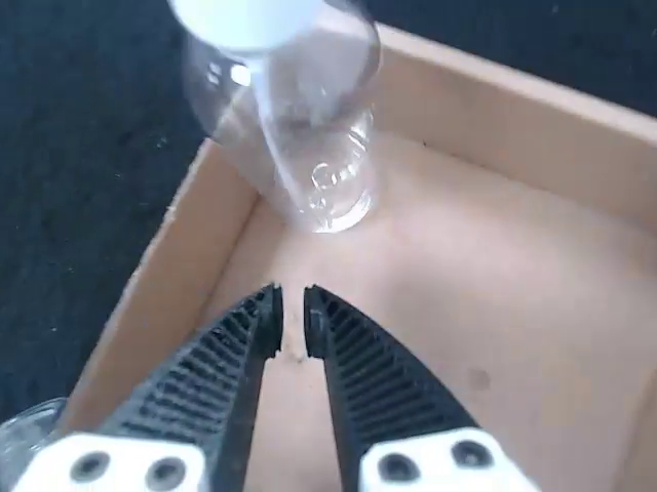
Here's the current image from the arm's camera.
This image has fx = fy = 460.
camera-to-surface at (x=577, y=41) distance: 17.2cm.
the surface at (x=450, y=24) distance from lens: 18.0cm.
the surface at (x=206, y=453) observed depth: 8.4cm.
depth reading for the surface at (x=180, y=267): 14.6cm.
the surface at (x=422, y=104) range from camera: 14.5cm.
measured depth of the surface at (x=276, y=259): 17.6cm.
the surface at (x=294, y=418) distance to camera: 16.5cm.
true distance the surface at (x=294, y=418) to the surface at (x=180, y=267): 6.8cm.
